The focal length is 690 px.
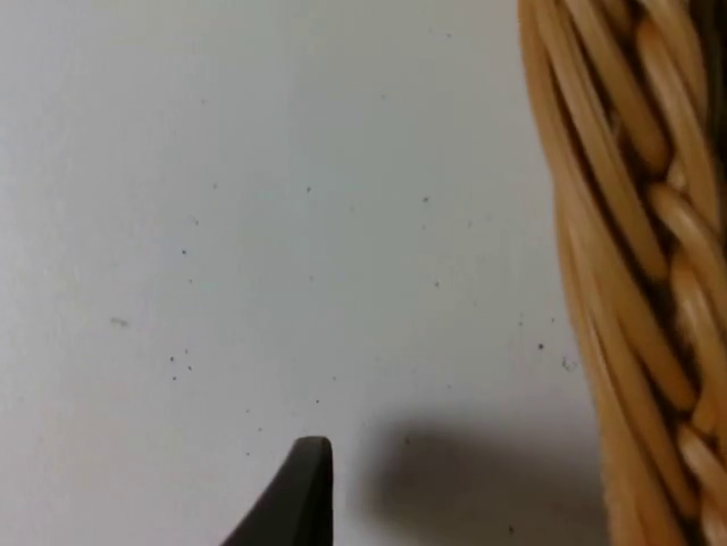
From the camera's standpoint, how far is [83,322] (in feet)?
0.41

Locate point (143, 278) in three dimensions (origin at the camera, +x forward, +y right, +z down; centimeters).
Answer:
(12.5, -4.0, -0.1)

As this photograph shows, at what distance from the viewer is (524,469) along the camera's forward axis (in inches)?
5.07

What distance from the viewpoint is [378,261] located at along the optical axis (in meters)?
0.13

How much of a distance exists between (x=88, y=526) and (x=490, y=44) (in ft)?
0.37

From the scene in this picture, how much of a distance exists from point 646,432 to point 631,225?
30 mm

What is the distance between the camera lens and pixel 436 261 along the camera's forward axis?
0.13m

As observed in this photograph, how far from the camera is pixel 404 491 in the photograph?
0.422 feet

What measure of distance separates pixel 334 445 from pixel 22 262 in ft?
0.21

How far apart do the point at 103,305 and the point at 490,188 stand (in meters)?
0.07

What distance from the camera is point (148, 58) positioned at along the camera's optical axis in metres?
0.12

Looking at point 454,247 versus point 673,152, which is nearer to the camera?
point 673,152

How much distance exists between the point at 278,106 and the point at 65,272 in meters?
0.05

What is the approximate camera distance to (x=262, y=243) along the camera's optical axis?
12.7cm

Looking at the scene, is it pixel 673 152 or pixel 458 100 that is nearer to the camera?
pixel 673 152

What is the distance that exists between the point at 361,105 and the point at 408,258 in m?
0.03

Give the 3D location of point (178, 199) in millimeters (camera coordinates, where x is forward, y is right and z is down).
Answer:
(126, -34, -15)

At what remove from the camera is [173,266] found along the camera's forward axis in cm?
12.6

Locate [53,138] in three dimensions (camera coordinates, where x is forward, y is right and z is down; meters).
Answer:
(0.124, -0.055, -0.026)

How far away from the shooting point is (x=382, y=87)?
12.8 cm

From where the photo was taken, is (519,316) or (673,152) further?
(519,316)
